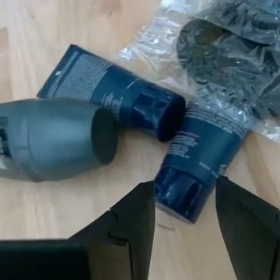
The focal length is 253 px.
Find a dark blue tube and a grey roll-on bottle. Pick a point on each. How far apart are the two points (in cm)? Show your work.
Dark blue tube: pixel (201, 159), depth ~ 12.3 cm
Grey roll-on bottle: pixel (30, 138), depth ~ 12.2 cm
Gap across the image ~ 8.4 cm
Depth gap = 12.3 - 12.2 = 0.1 cm
Straight-line distance = sqrt(gap across the image**2 + depth gap**2) = sqrt(8.4**2 + 0.1**2) = 8.4 cm
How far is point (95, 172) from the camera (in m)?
0.15
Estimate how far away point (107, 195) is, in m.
0.15
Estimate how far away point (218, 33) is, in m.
0.15
